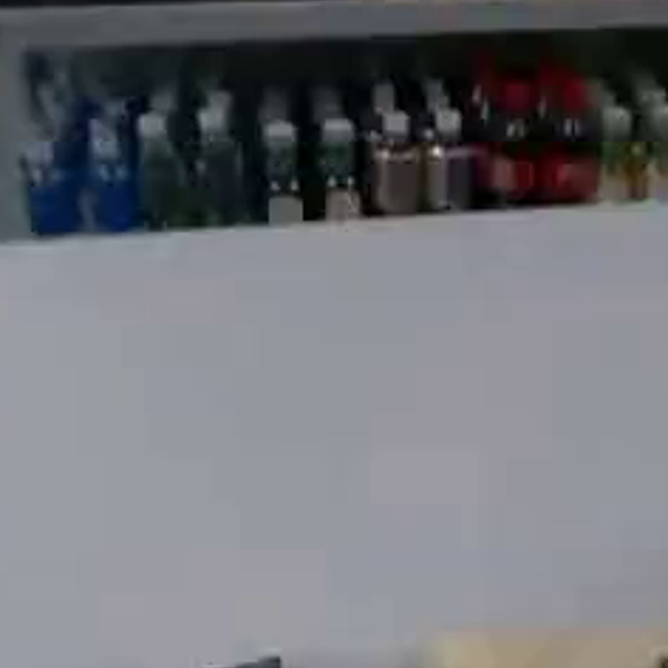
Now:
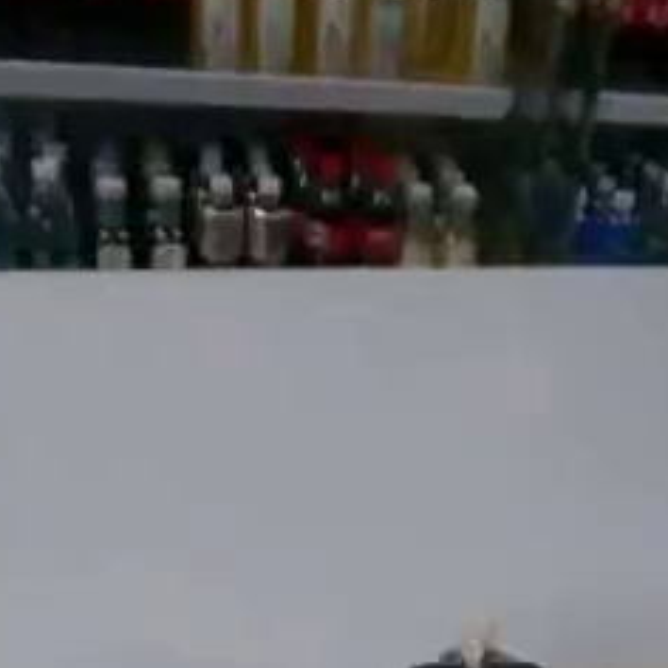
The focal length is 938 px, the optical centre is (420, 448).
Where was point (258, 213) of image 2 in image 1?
[437, 153]
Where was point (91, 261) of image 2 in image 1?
[263, 216]
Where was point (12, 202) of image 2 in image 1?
[180, 158]
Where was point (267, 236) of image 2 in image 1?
[447, 177]
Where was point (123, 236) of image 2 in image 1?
[293, 187]
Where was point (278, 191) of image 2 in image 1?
[458, 126]
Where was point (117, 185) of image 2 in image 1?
[286, 133]
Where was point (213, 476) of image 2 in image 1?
[428, 501]
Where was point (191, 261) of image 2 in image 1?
[365, 210]
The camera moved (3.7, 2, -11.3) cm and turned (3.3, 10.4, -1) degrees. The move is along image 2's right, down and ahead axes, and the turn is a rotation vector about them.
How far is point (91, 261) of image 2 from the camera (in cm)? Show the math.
Match in image 1: (263, 216)
Lens distortion: small
Without the rotation = (263, 216) rotated by (-3.3, -10.4, 1) degrees = (88, 259)
Parallax in x = 88 - 91 = -3 px, too small to triangulate
Depth by eye: about 129.6 cm
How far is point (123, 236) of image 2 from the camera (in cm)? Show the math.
Match in image 1: (293, 187)
Lens distortion: small
Without the rotation = (293, 187) rotated by (-3.3, -10.4, 1) degrees = (121, 231)
Parallax in y = 231 - 236 = -5 px, too small to triangulate
Depth by eye: about 128.7 cm
